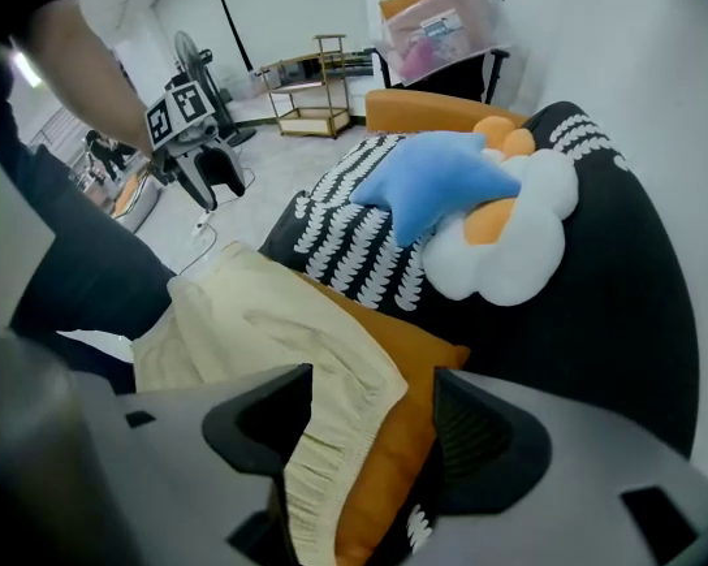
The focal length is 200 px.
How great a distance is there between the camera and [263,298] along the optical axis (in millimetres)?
266

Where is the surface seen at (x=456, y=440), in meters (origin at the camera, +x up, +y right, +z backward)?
(-0.067, 0.041, -0.064)

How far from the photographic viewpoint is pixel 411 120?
55.2 centimetres

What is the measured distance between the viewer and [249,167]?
1476 mm

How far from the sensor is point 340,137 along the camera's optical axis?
4.832 feet

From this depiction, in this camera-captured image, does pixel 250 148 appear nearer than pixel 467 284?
No

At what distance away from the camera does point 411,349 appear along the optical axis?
249 millimetres

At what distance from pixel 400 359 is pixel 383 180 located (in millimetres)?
344

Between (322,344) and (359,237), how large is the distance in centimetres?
24.9

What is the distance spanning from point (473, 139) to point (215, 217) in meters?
1.552

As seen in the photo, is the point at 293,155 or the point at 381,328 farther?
the point at 293,155

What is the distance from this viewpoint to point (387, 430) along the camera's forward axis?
199mm

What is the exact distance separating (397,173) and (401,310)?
0.264 meters

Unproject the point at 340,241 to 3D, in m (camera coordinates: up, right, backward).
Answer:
(0.091, -0.031, -0.425)

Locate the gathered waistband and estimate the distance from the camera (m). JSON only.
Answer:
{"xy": [331, 452], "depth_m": 0.169}

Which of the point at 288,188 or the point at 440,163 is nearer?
the point at 440,163

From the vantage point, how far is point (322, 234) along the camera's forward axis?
446 millimetres

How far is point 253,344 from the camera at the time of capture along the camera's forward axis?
225 millimetres

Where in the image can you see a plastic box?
[435, 27]
